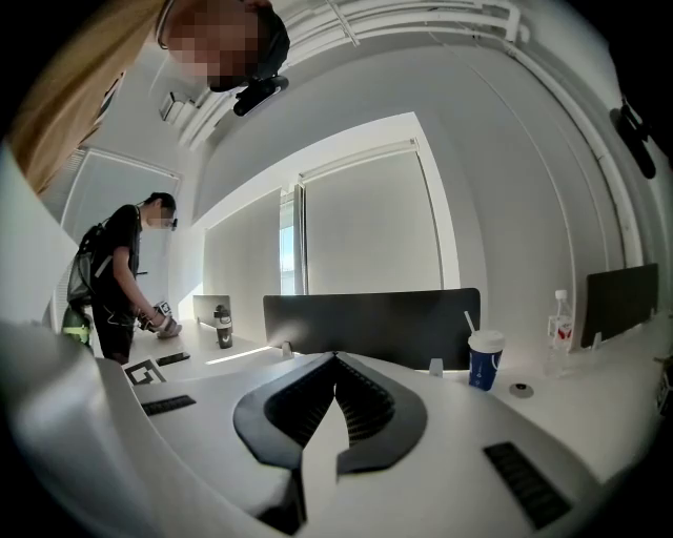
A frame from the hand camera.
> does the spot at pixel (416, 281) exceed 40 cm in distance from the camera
yes
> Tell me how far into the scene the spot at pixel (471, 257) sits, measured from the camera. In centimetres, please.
40.9 cm
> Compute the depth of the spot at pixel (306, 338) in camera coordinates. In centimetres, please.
56.9 cm
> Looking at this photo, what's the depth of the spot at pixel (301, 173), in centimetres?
91.9 cm
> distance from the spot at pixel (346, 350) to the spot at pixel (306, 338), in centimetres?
16.3 cm
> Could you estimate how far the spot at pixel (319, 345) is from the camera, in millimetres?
543 mm
